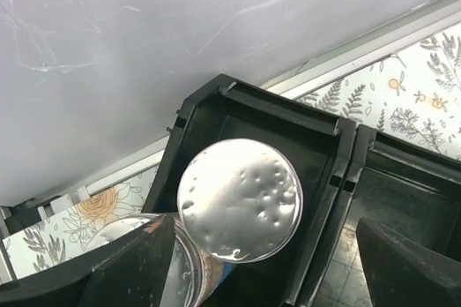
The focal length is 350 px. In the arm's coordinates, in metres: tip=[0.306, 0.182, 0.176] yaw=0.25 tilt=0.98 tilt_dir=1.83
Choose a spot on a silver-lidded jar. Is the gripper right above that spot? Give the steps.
Silver-lidded jar: at (241, 200)
Spot straight below the gripper: (265, 225)
Error right in the image: about -0.012 m
Error up in the image: about 0.011 m
Image right, in the arm's axes = (cos(yaw), sin(yaw)) = (cos(0.25), sin(0.25)) = (0.969, 0.247)
Image up, in the arm's axes = (-sin(yaw), cos(yaw)) = (-0.247, 0.969)
Move = error right * image right + error up * image up = -0.012 * (0.969, 0.247) + 0.011 * (-0.247, 0.969) = (-0.014, 0.008) m
New position = tip + move = (0.306, 0.182) + (-0.014, 0.008) = (0.292, 0.190) m
Distance to move = sqrt((-0.014)^2 + 0.008^2) = 0.016 m
Lined up (within 0.02 m)? 0.016 < 0.02, so yes
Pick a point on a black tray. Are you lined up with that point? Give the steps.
Black tray: at (457, 209)
Spot straight below the gripper: (265, 225)
Error right in the image: about 0.158 m
Error up in the image: about 0.011 m
Image right, in the arm's axes = (cos(yaw), sin(yaw)) = (cos(0.25), sin(0.25)) = (0.969, 0.247)
Image up, in the arm's axes = (-sin(yaw), cos(yaw)) = (-0.247, 0.969)
Move = error right * image right + error up * image up = 0.158 * (0.969, 0.247) + 0.011 * (-0.247, 0.969) = (0.150, 0.050) m
New position = tip + move = (0.306, 0.182) + (0.150, 0.050) = (0.456, 0.232) m
Distance to move = sqrt(0.150^2 + 0.050^2) = 0.158 m
Lined up (within 0.02 m)? 0.158 >= 0.02, so no
